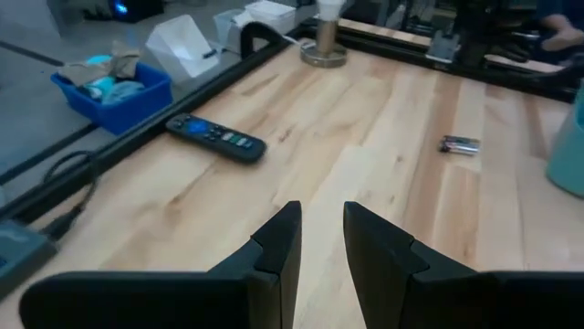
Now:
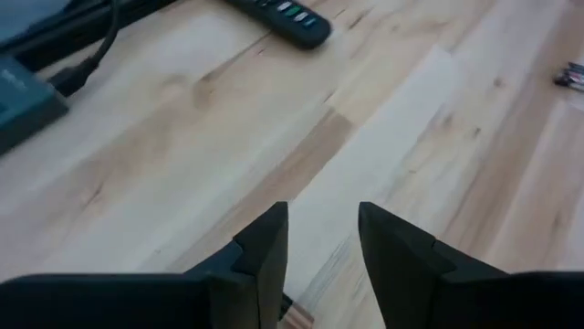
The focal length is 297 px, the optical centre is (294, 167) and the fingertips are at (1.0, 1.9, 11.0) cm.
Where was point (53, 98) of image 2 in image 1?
[46, 244]
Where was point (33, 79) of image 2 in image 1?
[28, 233]
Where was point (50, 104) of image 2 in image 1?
[43, 250]
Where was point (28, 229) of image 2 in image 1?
out of view
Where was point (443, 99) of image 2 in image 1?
[361, 180]
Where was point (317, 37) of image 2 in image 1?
[256, 153]
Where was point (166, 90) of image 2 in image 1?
[142, 216]
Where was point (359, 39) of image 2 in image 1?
[290, 149]
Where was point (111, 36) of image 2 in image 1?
[94, 181]
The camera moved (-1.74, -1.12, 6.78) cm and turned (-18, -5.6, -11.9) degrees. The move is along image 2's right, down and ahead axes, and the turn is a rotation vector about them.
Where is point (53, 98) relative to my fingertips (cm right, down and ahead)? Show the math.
In image 1: (46, 244)
Lens distortion: small
With the camera's turn undone = (46, 244) rotated by (18, 5.6, 11.9) degrees = (92, 102)
Shift in x = 92 − 53 = 39 px
Pixels from centre = 92 − 294 = -202 px
Depth = (focal length × move right − pixels from centre × move ahead) / shift = (297 × (-1.74) − (-202) × 6.78) / 39 = (-516.78 − (-1369.56)) / 39 = 852.78 / 39 = 21.9 cm
Right of the camera ≈ -18.1 cm
Down from the camera ≈ -5.2 cm
Offset = (right, down, depth) − fingertips = (-18.1, -5.2, 21.9) − (1.0, 1.9, 11.0) = (-19.1, -7.1, 10.9) cm
If I closed now, would that point be between the fingertips? no
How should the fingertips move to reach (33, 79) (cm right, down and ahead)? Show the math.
In image 1: (28, 233)
Lens distortion: small
With the camera's turn undone = (28, 233) rotated by (18, 5.6, 11.9) degrees = (76, 88)
Shift in x = 76 − 33 = 43 px
Pixels from centre = 76 − 294 = -218 px
Depth = (focal length × move right − pixels from centre × move ahead) / shift = (297 × (-1.74) − (-218) × 6.78) / 43 = (-516.78 − (-1478.04)) / 43 = 961.26 / 43 = 22.4 cm
Right of the camera ≈ -20.1 cm
Down from the camera ≈ -6.7 cm
Offset = (right, down, depth) − fingertips = (-20.1, -6.7, 22.4) − (1.0, 1.9, 11.0) = (-21.1, -8.6, 11.4) cm
If I closed now, would that point be between the fingertips? no
